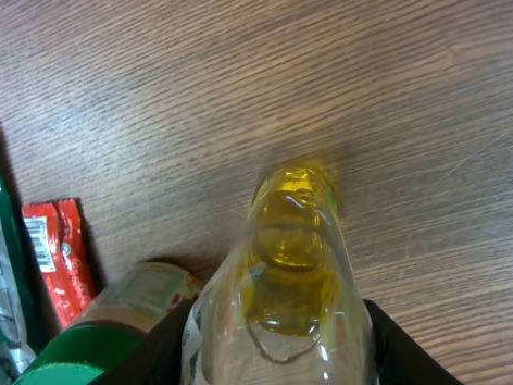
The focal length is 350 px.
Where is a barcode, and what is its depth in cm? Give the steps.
Pixel: (35, 223)
Opposite edges: (35, 218), (44, 272)
Span in the image = √((44 - 35)² + (272 - 218)²) = 55 px
Physical span ≈ 3.2 cm
Distance = focal length × physical span / span in the image = 350 × 3.2 / 55 = 20.4 cm
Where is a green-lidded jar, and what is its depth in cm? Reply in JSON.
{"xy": [138, 299], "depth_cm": 16.6}
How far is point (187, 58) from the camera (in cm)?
17.7
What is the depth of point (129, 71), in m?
0.181
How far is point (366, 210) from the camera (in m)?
0.191
